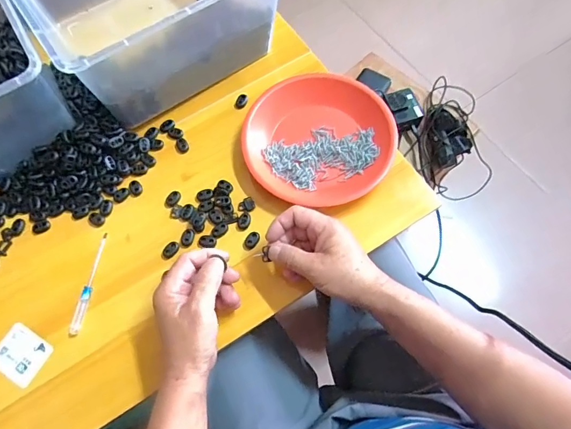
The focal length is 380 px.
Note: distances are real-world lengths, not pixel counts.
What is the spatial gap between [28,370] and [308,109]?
0.465 meters

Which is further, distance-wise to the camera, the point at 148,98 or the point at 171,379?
the point at 148,98

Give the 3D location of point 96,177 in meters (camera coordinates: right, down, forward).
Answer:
(-0.247, -0.049, 0.495)

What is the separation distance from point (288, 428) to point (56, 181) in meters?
0.421

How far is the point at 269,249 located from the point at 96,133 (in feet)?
0.942

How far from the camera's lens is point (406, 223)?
500mm

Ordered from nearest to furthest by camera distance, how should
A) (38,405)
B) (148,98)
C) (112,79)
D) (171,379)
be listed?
(171,379) < (38,405) < (112,79) < (148,98)

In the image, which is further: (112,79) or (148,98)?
(148,98)

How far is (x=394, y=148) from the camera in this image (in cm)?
48.5

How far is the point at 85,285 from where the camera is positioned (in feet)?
1.485

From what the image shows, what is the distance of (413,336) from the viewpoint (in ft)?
1.227

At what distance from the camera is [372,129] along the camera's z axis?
1.643 feet

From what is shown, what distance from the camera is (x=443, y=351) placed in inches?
14.17

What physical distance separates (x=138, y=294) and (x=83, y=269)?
0.261 ft

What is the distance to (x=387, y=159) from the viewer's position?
48.4cm

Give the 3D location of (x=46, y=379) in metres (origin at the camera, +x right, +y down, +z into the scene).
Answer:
(-0.268, 0.185, 0.424)

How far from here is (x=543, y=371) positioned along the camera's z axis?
32.9 cm

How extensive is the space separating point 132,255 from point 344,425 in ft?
1.060

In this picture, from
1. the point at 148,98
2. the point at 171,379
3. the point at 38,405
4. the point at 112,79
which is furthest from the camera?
the point at 148,98

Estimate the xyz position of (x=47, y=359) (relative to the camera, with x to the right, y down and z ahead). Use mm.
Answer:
(-271, 166, 432)

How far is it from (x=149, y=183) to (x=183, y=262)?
0.161m

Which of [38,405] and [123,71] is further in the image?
[123,71]

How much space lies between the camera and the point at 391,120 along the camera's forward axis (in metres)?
0.492
